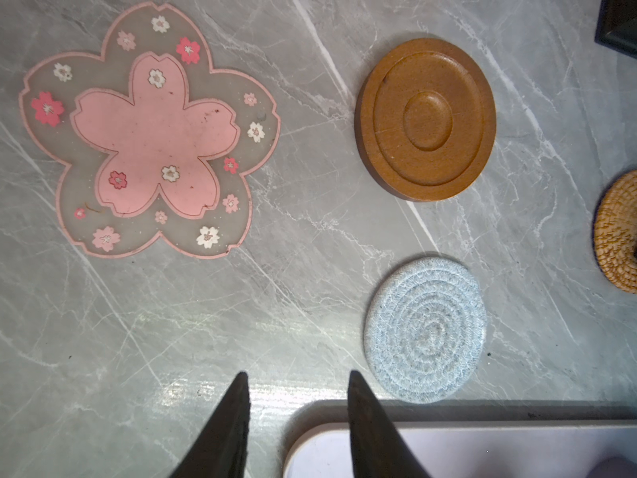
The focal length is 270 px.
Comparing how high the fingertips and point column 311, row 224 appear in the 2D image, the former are lower.
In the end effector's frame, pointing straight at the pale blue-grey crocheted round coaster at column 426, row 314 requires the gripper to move down.
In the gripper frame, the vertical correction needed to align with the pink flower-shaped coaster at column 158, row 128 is 0.067 m up.
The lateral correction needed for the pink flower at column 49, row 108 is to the left.
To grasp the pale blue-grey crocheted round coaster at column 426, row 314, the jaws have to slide right.
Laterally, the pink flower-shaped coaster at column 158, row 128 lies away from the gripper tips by 0.089 m left.
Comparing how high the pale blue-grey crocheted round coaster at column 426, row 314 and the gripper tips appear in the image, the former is higher.
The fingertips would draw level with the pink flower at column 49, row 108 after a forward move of 0.120 m.
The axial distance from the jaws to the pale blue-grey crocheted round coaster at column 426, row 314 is 0.098 m.
